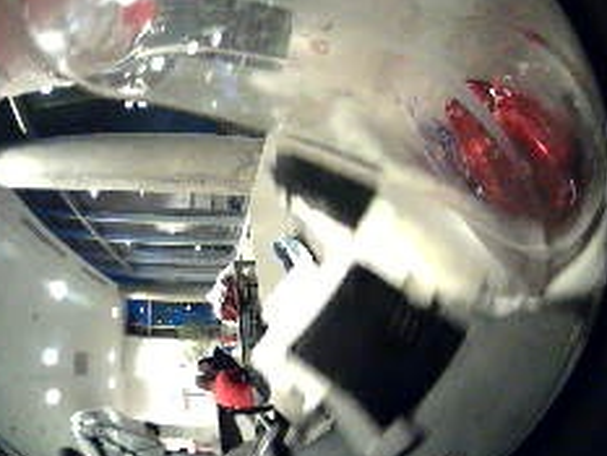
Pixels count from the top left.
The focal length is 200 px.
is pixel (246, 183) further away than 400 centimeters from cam no
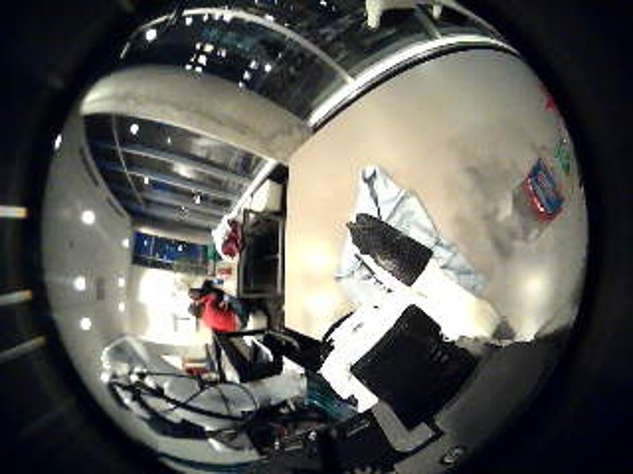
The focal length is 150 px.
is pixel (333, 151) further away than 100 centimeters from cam no
